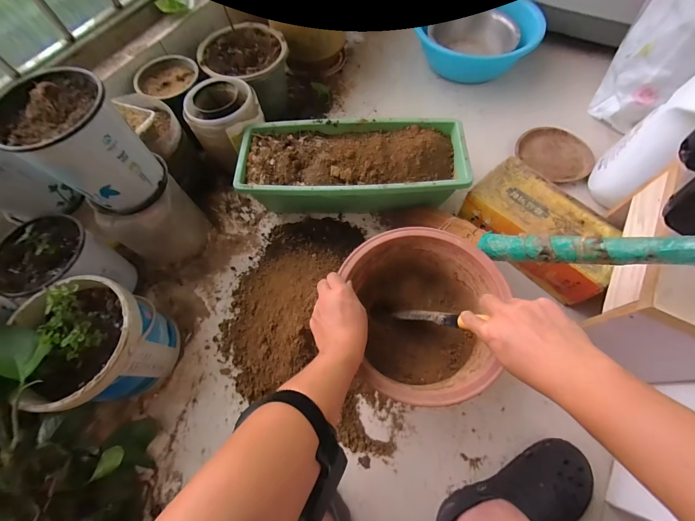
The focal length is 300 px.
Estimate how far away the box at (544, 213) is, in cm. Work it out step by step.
Opposite edges: (474, 184), (608, 284)
True size ≈ 35.9 cm
Size in pixels = √((608 − 474)² + (284 − 184)²) = 167 px
Depth = focal length × true size / size in pixels = 300 × 35.9 / 167 = 64.5 cm
